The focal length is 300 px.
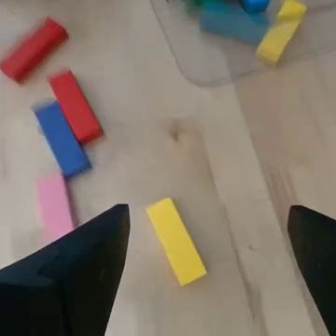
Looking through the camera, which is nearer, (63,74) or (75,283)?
(75,283)

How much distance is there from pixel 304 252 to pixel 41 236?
0.238m

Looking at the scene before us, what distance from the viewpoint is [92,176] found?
0.944ft

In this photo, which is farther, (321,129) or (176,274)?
(321,129)

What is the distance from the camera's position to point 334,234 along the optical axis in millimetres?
78

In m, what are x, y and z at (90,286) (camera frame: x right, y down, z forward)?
(-0.019, 0.029, 0.074)

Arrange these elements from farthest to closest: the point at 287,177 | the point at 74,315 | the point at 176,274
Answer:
the point at 287,177, the point at 176,274, the point at 74,315

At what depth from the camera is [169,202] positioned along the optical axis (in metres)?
0.267

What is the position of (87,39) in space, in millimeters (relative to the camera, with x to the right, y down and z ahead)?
(-88, -140, 335)

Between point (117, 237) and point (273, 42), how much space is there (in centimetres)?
30.4

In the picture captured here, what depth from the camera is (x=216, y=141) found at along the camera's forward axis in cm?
30.0

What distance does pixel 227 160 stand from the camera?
294 millimetres

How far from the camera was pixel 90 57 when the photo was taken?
0.328 metres

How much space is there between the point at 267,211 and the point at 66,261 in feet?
0.794

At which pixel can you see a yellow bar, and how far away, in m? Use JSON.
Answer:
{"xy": [176, 242], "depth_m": 0.257}

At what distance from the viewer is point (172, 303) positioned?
0.834ft

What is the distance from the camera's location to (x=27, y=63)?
30.9 centimetres

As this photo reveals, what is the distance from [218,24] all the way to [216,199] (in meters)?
0.197
